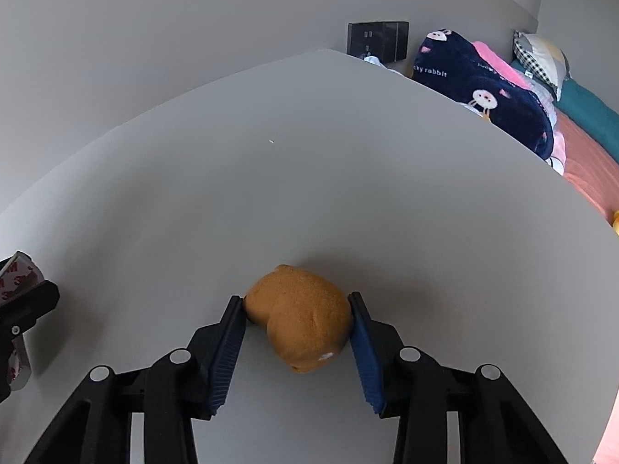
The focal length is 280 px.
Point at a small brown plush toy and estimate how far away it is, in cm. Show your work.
Pixel: (305, 315)
Edges: (269, 339), (336, 287)
Size in pixels = √((336 − 269)² + (339 − 287)²) = 85 px
Physical size ≈ 3.1 cm
Depth = focal length × physical size / size in pixels = 280 × 3.1 / 85 = 10.2 cm
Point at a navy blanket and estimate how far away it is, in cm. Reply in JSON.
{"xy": [447, 65], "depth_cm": 38.0}
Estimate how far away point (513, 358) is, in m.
0.105
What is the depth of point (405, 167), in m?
0.189
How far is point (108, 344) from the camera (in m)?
0.117
